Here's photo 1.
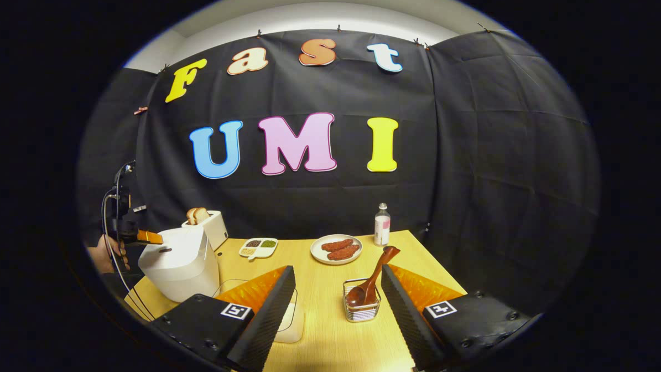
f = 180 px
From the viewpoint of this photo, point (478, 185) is 65.1 centimeters away.
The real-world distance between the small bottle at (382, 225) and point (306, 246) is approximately 32.6 centimeters.
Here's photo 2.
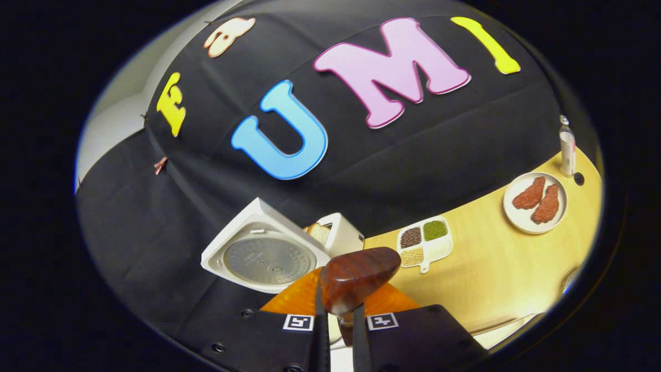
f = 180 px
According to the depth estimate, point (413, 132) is 43.6 centimeters from the camera.
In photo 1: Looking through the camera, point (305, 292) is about 42.2 centimeters away.
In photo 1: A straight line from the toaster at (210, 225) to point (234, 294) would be 72.1 centimeters long.
